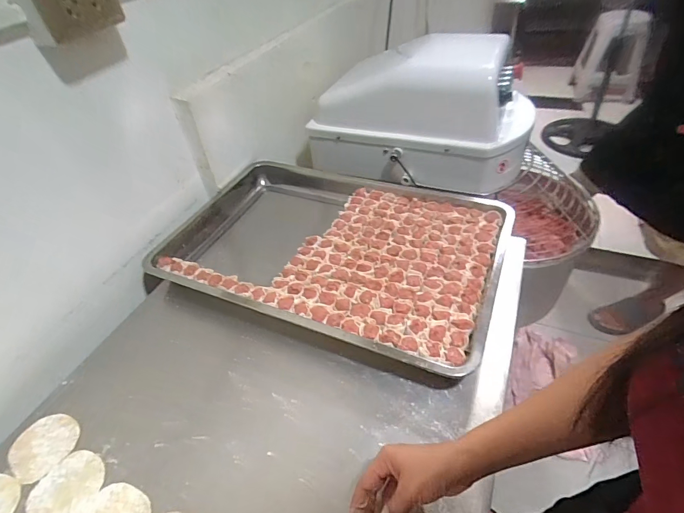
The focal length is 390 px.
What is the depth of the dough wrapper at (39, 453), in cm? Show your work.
Opposite edges: (12, 473), (73, 418)
Real span ≈ 10.9 cm
Span in pixels = √((73 − 12)² + (473 − 418)²) = 82 px
Depth = focal length × real span ÷ span in pixels = 390 × 10.9 ÷ 82 = 51.8 cm
